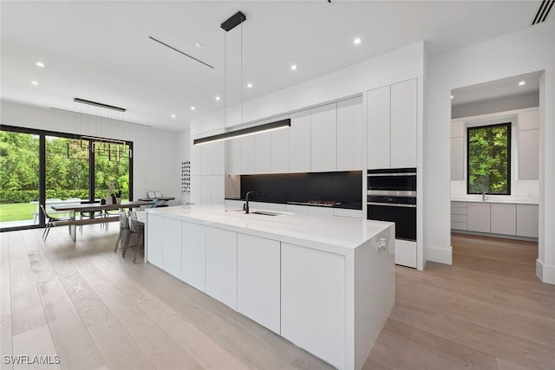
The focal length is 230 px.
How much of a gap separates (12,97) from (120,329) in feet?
20.7

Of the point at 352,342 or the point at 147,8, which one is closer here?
the point at 352,342

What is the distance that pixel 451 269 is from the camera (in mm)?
3209

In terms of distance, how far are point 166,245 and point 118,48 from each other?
9.09ft

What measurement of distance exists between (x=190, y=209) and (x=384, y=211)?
2.87 m

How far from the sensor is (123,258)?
12.0 feet

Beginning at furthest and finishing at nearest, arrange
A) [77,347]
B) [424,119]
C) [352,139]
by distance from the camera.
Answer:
1. [352,139]
2. [424,119]
3. [77,347]

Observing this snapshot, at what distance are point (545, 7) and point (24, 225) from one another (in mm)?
10045

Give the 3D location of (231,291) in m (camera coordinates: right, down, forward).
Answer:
(-0.42, 0.99, 2.15)

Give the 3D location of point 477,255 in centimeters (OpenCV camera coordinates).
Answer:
(325, 114, 378)

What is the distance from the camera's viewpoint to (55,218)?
15.8ft

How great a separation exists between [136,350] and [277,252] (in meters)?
1.20

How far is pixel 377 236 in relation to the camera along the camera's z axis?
1.76 meters

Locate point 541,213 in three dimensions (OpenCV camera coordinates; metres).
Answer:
(3.26, 0.35, 2.88)

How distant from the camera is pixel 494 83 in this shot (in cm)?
321

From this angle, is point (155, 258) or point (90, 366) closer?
point (90, 366)

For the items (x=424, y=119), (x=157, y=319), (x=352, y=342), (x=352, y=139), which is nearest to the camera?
(x=352, y=342)

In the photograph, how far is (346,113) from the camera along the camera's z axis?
12.9 feet

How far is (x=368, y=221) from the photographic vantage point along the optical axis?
2.32m

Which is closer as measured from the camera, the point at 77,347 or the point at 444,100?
the point at 77,347

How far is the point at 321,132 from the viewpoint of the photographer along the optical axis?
4.26 meters

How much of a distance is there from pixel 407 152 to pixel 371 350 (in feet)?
8.30

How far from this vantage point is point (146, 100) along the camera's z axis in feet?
17.3
